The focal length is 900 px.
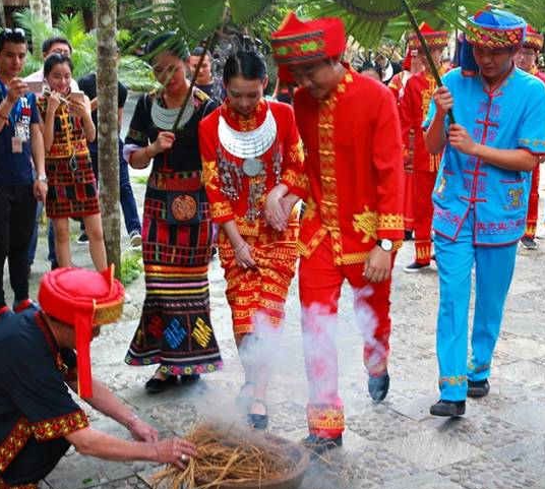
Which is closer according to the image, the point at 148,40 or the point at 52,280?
the point at 52,280

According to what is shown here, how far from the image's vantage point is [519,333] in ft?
20.2

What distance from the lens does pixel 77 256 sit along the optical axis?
809 cm

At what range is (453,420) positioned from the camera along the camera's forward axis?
4582 millimetres

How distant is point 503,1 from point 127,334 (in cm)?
322

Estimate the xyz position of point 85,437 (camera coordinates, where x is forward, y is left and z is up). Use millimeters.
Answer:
(3309, 687, -711)

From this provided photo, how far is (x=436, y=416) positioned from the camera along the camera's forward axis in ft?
15.1

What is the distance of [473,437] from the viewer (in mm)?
4384

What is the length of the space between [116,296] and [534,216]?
21.1 feet

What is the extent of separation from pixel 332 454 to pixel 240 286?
971 mm

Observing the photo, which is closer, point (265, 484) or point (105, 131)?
point (265, 484)

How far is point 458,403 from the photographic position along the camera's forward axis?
4.56 m

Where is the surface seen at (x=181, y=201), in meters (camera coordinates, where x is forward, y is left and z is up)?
(4.81, 0.49, 0.23)

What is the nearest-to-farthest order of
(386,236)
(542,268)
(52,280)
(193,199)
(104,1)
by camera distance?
1. (52,280)
2. (386,236)
3. (193,199)
4. (104,1)
5. (542,268)

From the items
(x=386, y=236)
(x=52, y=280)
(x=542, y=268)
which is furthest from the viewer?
(x=542, y=268)

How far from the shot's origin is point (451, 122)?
444cm

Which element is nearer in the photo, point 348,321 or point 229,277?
point 229,277

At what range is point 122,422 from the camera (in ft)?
11.9

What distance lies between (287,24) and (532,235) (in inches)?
227

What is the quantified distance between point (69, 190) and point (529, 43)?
3931 millimetres

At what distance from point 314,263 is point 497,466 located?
1234 millimetres

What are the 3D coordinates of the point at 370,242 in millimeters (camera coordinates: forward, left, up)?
(4141, -453, 9)

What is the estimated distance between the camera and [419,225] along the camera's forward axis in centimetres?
799
